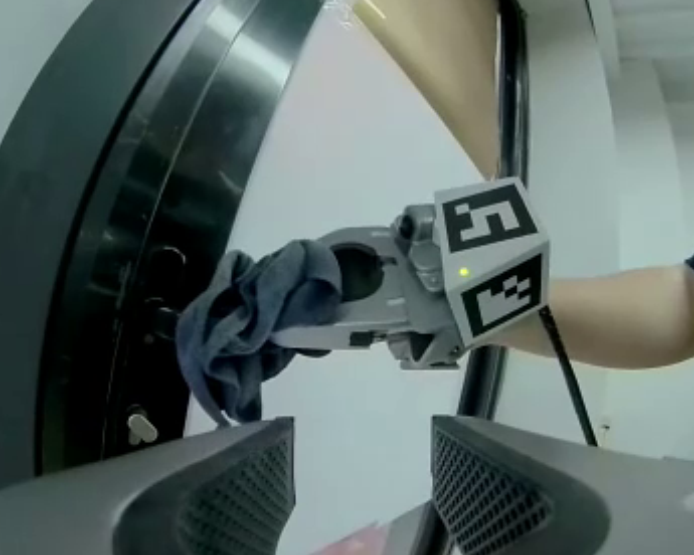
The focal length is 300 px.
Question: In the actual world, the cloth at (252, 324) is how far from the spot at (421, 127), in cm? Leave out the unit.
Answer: 50.1

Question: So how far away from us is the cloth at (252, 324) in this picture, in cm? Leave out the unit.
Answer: 17.1

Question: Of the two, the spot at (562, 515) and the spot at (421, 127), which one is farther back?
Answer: spot at (421, 127)

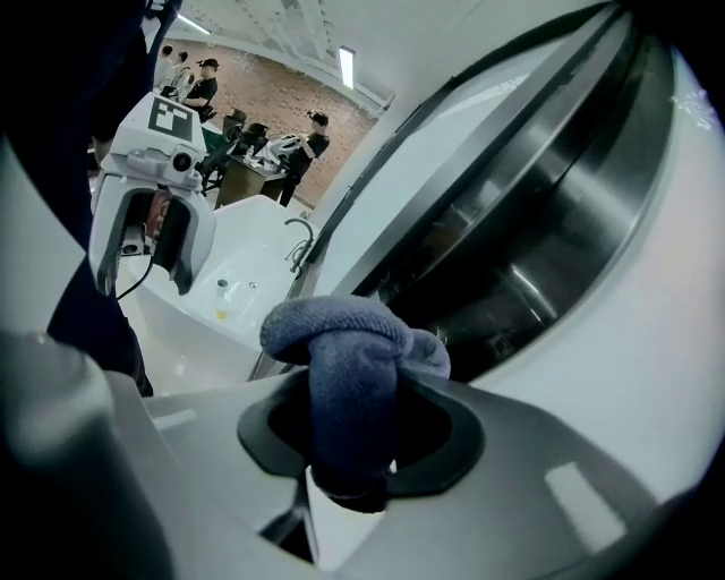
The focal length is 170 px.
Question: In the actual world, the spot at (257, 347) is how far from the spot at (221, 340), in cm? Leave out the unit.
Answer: 15.6

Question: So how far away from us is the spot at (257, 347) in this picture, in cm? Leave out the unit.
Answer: 61.2

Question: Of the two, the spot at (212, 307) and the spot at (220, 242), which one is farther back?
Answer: spot at (220, 242)

